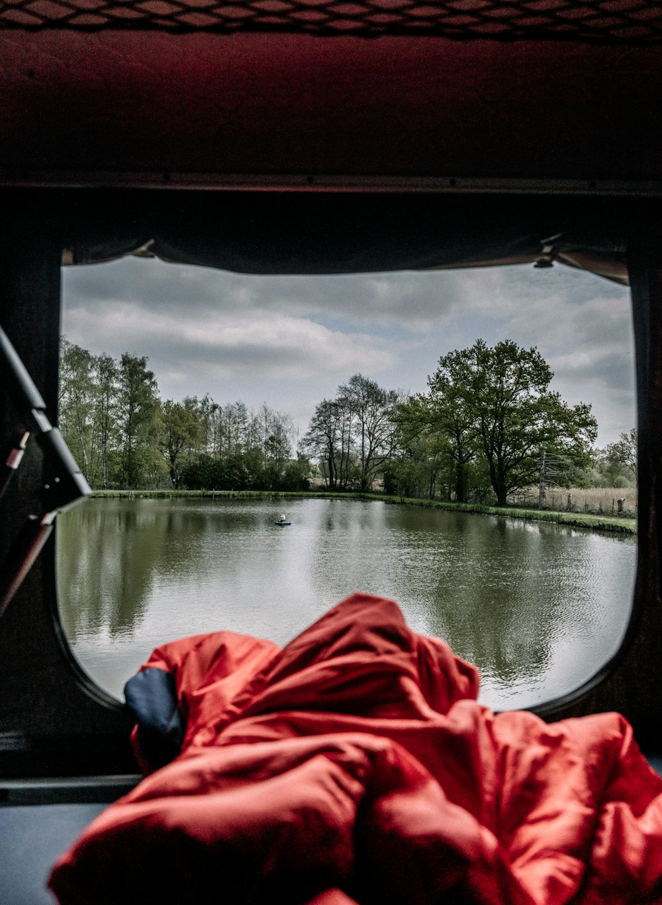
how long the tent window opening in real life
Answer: About 105 cm.
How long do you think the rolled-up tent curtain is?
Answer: About 104 cm.
